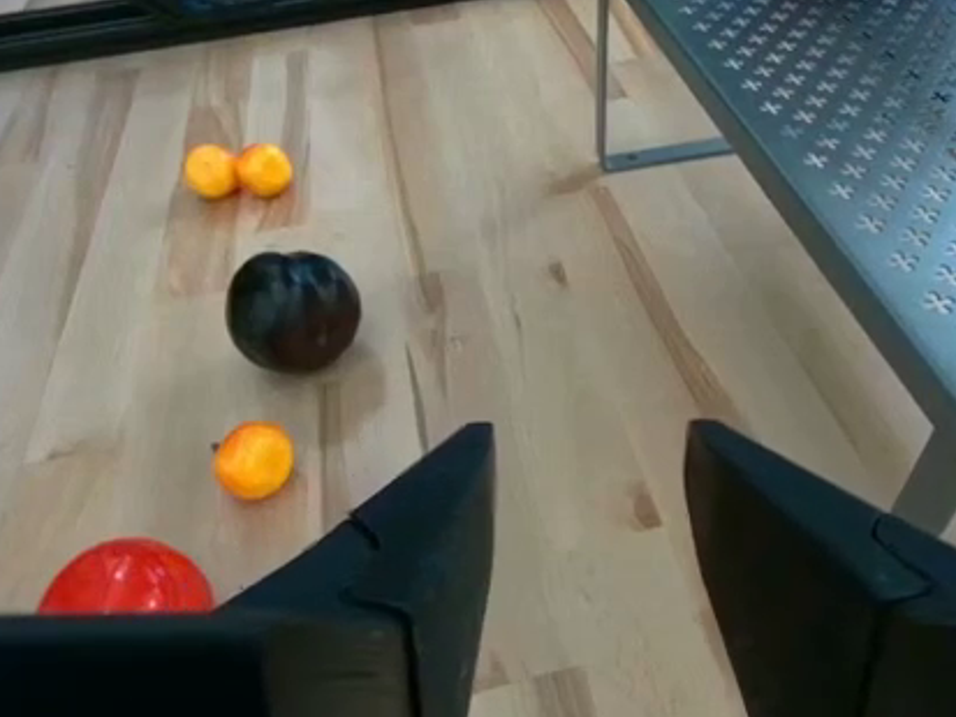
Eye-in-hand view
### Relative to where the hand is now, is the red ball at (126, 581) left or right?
left

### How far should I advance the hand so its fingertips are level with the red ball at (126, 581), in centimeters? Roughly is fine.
11 cm

